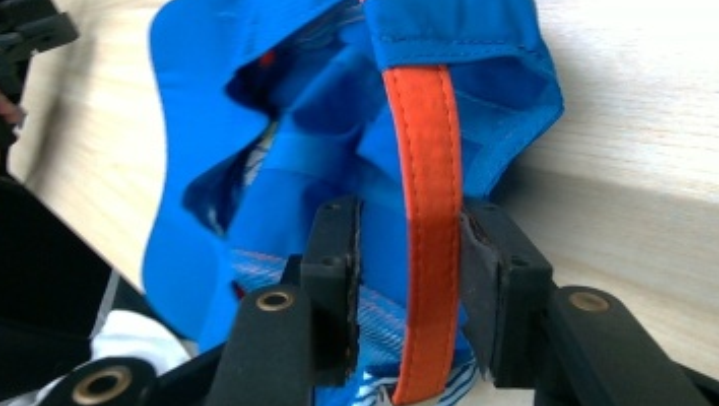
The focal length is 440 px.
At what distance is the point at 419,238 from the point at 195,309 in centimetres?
17.5

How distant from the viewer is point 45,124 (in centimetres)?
47.5

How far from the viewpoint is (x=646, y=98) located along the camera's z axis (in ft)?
0.405

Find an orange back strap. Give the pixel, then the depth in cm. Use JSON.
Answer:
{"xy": [431, 163], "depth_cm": 8.8}

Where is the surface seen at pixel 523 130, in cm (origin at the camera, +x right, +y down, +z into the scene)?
(4.0, -1.8, 10.7)

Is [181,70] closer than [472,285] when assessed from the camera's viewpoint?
No

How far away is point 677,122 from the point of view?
0.388 ft

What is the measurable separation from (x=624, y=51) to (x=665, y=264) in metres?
0.063

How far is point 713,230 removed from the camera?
4.36 inches

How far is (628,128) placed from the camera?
12.5cm

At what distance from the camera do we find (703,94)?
0.378 ft

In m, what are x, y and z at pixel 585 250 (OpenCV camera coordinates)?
(0.067, 0.014, 0.129)

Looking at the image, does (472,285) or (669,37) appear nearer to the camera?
(472,285)

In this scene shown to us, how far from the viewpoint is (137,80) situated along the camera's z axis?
343 millimetres

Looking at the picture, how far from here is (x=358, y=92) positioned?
0.159m

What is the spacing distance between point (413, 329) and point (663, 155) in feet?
0.283

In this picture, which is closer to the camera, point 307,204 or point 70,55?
point 307,204

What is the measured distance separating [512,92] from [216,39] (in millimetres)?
178
